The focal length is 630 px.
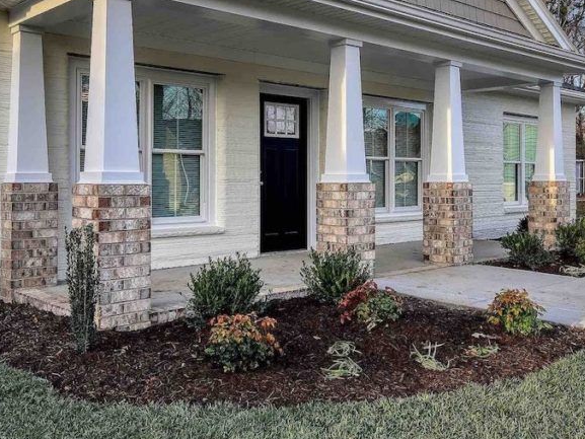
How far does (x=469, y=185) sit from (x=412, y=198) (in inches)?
97.4

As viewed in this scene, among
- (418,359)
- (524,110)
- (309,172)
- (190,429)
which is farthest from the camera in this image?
(524,110)

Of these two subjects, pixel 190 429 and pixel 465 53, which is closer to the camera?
pixel 190 429

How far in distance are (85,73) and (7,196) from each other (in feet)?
5.28

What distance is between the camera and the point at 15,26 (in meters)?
5.66

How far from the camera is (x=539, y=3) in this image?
32.3 ft

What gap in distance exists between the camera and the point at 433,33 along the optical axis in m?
7.54

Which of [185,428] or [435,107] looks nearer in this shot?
[185,428]

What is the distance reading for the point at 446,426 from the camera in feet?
11.0

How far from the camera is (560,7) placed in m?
26.6

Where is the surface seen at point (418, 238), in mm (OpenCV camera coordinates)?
(2053, 303, 10854)

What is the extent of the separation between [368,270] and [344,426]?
3609 millimetres

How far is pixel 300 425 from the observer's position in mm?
3308

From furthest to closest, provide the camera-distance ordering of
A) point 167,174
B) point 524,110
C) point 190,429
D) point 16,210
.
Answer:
point 524,110
point 167,174
point 16,210
point 190,429

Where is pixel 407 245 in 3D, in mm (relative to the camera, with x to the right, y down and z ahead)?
(1766, 398, 10243)

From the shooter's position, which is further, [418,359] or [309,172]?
[309,172]

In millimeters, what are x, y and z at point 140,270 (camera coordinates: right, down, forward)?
(-1206, 401, 4932)

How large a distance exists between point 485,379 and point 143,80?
4.68 m

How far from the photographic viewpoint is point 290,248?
8.82m

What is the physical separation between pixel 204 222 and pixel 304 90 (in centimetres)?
249

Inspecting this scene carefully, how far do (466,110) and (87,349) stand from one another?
8915 mm

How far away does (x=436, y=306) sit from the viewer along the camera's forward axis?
603 centimetres

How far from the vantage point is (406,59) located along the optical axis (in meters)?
8.27
